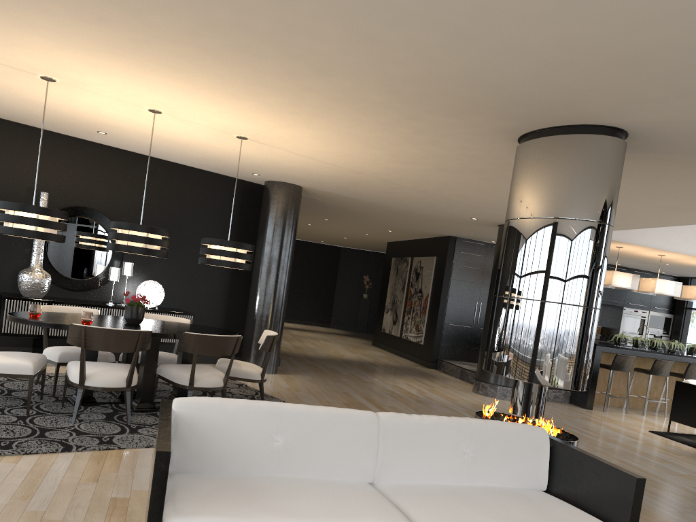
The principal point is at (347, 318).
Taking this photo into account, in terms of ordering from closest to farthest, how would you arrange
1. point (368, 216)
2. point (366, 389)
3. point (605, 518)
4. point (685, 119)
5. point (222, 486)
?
point (222, 486), point (605, 518), point (685, 119), point (366, 389), point (368, 216)

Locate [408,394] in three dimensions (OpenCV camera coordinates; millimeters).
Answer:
(862, 1090, 8599)

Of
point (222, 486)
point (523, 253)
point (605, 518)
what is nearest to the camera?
point (222, 486)

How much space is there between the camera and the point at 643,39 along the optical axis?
2.83 metres

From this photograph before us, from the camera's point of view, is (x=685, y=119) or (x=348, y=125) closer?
(x=685, y=119)

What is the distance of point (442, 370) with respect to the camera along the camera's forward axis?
1204 centimetres

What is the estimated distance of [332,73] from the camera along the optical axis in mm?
3868

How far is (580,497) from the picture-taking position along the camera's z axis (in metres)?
2.89

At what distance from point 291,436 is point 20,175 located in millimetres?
5972

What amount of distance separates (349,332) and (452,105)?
15166 millimetres

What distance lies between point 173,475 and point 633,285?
9392mm

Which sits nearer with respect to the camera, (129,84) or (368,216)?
(129,84)

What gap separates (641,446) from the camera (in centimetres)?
724

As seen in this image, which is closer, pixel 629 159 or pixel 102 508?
pixel 102 508

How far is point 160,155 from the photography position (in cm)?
774

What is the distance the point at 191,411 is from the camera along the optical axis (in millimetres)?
2624

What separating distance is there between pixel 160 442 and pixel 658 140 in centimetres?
398

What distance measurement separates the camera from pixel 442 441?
2952 millimetres

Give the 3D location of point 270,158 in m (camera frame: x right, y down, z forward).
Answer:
(-0.89, -1.84, 6.90)

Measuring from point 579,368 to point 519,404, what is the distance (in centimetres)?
55

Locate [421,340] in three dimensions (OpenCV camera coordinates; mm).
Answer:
(1555, 476, 12772)

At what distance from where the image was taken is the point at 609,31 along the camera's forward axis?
280 centimetres

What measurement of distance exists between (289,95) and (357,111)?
543 mm
